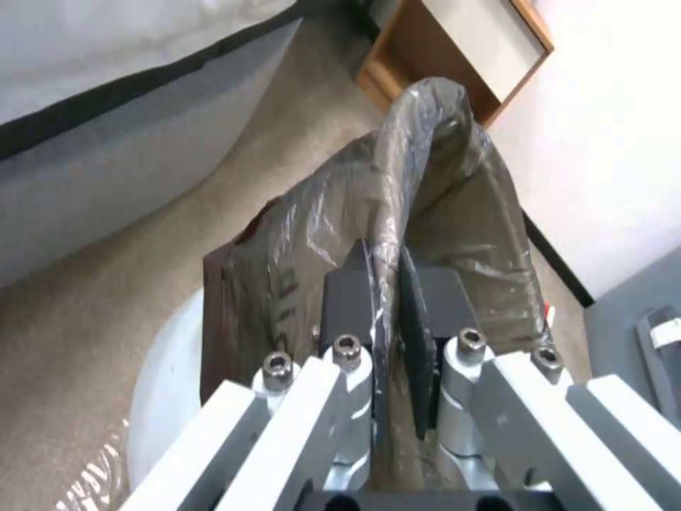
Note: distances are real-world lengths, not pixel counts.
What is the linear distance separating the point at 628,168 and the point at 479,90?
1.850 ft

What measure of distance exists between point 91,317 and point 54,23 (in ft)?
1.07

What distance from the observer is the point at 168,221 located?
54.0cm

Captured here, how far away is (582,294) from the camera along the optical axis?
1.44m

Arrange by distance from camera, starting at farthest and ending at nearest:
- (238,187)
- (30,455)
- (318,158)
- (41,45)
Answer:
(318,158) → (238,187) → (30,455) → (41,45)

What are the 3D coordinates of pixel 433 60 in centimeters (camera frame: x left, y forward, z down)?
(-32.5, 118.8, -51.2)

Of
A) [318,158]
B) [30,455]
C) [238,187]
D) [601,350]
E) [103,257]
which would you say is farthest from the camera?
[601,350]

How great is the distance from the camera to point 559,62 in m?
1.10

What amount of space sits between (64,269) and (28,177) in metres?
0.15

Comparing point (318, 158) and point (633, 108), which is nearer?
point (318, 158)

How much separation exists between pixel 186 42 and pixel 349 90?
2.685 feet

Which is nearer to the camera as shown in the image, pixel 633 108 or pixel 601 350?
pixel 633 108

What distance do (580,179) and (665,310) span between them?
16.31 inches

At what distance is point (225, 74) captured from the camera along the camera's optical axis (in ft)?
1.61

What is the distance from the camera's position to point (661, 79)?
1028mm

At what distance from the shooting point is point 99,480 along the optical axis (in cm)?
36.7

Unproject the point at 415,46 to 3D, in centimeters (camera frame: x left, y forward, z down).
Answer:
(-26.0, 118.3, -54.7)

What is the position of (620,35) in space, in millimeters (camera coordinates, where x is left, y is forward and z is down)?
(-834, 1016, -498)

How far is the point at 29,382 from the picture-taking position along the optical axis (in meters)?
0.36

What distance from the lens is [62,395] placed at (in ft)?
1.23

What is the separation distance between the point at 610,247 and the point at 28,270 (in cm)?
166.8

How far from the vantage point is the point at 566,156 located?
1.22 meters
